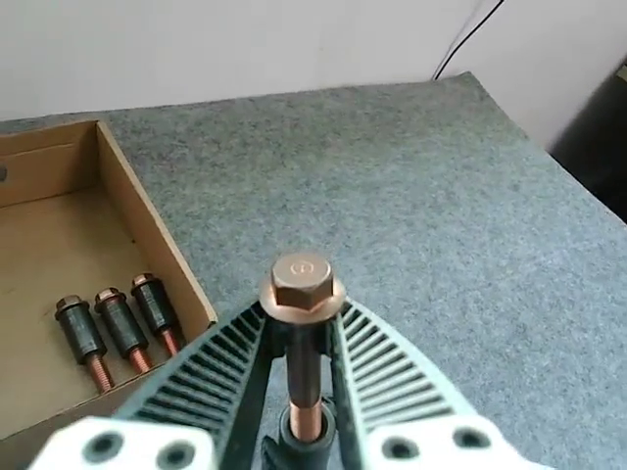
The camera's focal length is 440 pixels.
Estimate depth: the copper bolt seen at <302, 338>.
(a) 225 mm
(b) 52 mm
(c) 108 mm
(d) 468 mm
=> (c) 108 mm
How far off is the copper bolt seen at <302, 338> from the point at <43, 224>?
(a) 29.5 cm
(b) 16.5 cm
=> (a) 29.5 cm
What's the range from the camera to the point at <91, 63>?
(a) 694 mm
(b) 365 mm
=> (b) 365 mm
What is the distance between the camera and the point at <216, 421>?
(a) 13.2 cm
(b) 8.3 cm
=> (b) 8.3 cm
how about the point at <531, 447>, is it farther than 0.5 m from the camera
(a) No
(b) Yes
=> (a) No
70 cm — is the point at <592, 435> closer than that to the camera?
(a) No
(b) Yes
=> (b) Yes
